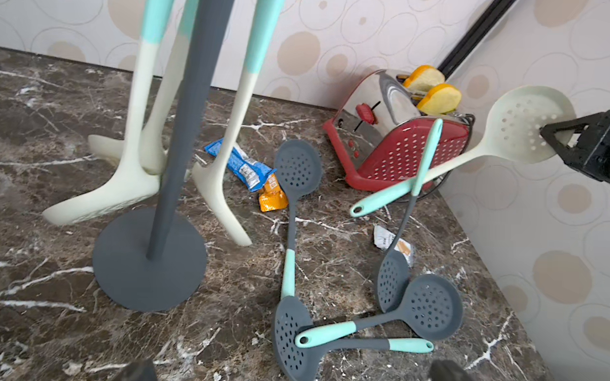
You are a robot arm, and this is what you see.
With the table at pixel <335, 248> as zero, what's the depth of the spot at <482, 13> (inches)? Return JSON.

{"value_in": 9.6}

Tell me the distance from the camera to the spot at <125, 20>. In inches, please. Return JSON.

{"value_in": 22.7}

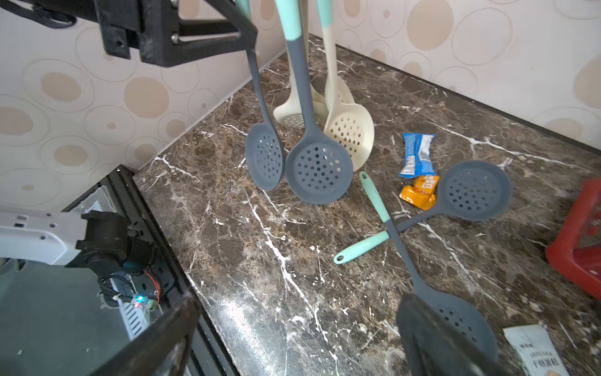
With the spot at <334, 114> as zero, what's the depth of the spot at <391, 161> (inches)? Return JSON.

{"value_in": 6.0}

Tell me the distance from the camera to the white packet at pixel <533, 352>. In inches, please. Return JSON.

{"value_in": 11.2}

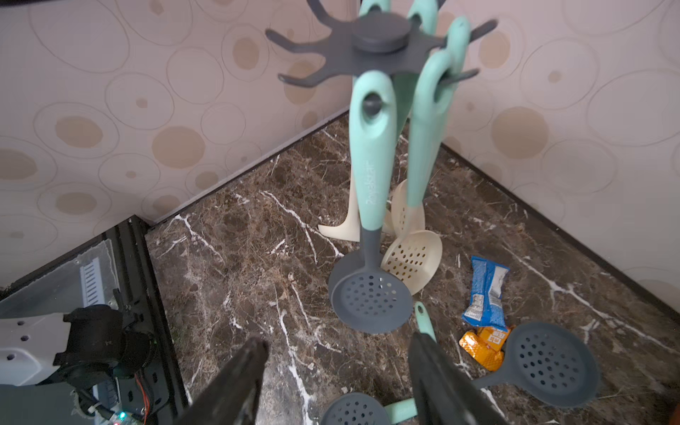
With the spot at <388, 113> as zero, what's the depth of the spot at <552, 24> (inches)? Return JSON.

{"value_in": 10.4}

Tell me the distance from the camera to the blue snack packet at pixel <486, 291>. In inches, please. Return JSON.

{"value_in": 15.9}

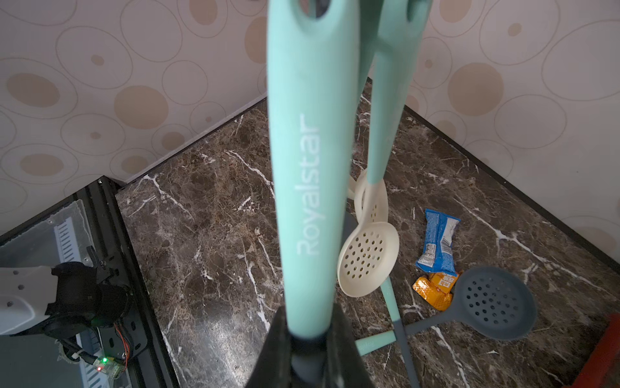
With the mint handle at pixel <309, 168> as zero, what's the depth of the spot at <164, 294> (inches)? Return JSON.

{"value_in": 14.5}

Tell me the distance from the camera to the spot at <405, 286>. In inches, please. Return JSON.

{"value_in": 15.6}

